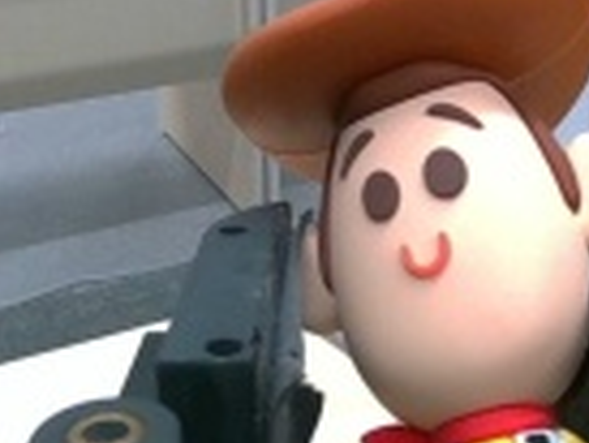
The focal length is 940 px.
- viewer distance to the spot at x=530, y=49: 9.4 cm
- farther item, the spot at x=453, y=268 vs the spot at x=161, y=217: the spot at x=161, y=217
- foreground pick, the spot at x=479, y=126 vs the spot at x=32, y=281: the spot at x=479, y=126
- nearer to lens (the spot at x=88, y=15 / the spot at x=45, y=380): the spot at x=45, y=380
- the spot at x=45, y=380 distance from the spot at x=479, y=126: 36.1 cm
